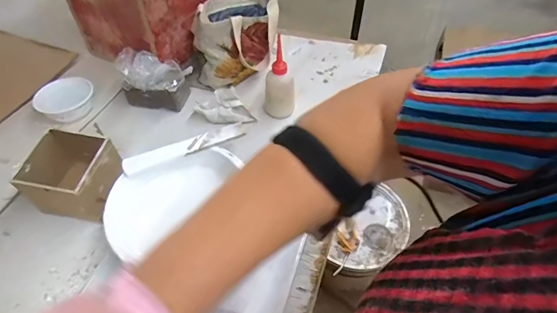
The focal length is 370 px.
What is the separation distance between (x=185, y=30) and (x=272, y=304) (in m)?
0.609

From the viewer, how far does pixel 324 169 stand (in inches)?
10.12

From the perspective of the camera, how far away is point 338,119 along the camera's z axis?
272 mm

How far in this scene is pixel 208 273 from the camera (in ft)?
0.767

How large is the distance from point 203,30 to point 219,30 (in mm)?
32

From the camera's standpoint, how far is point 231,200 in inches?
9.64

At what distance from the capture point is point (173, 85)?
0.755 meters

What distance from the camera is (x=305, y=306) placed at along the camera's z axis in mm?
549

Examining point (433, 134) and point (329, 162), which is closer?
point (433, 134)

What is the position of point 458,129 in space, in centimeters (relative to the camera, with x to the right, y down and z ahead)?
(10.0, -1.5, 20.8)

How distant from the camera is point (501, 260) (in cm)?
17.5

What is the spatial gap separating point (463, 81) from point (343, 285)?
1077 millimetres

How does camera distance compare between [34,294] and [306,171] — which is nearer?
[306,171]

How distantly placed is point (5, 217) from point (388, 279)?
2.235ft

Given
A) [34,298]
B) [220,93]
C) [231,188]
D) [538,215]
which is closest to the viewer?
[538,215]

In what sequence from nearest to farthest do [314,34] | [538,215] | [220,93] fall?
[538,215] → [220,93] → [314,34]

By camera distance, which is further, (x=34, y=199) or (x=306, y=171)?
(x=34, y=199)

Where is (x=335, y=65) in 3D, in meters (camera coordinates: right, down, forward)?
(0.136, -0.218, 0.897)

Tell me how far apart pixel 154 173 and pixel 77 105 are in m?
0.309

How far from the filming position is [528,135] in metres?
0.179

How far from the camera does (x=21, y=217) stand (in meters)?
0.649

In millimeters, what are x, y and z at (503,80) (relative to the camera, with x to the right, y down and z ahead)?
(115, -39, 191)

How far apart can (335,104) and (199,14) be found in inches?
23.08
